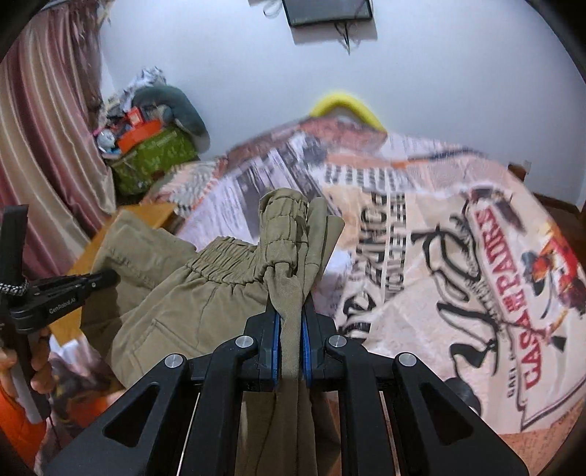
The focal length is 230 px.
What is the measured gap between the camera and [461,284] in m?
0.193

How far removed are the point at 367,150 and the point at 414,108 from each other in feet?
2.901

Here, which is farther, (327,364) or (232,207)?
(232,207)

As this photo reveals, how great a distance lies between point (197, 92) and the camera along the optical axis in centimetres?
113.0

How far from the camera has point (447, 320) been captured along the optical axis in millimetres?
151

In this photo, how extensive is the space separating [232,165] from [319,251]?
431 mm

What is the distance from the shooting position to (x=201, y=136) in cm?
136.8

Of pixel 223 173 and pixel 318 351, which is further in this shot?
pixel 223 173

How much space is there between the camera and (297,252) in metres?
0.142

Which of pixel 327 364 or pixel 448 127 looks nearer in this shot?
pixel 327 364

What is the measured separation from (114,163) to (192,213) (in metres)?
1.226

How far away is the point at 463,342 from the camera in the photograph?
0.433ft

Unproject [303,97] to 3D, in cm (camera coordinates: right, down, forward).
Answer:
(9.1, -78.8, 103.6)

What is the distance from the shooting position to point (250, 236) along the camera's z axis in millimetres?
370

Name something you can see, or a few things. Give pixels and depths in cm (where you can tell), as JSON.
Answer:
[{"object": "pants", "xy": [190, 293]}, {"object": "pink curtain", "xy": [40, 146]}, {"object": "printed bedspread", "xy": [458, 274], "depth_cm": 20.8}]

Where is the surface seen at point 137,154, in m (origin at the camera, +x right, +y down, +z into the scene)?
(-0.858, -0.515, 1.030)

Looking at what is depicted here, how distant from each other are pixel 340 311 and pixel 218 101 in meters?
1.424

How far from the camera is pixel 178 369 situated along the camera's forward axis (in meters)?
0.062
